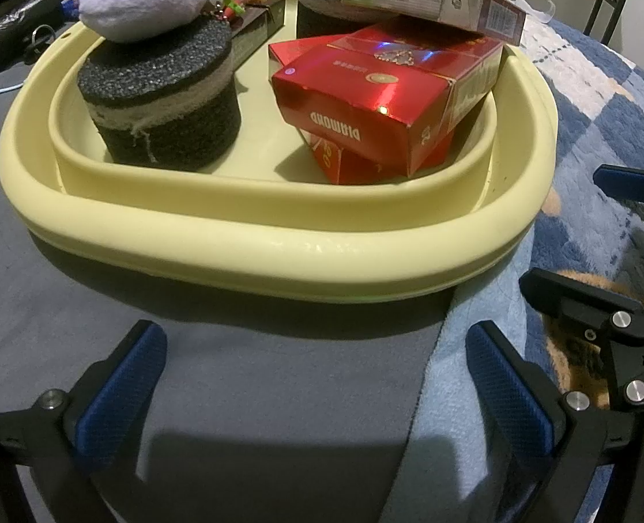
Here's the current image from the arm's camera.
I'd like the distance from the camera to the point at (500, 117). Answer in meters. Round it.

0.14 meters.

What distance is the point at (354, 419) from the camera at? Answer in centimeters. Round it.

11 centimeters.

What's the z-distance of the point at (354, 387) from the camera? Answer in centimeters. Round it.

11 centimeters.

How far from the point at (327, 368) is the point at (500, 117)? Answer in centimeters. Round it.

13 centimeters.

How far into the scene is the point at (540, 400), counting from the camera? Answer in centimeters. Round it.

7 centimeters.

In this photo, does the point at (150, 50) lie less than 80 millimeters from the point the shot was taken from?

No.

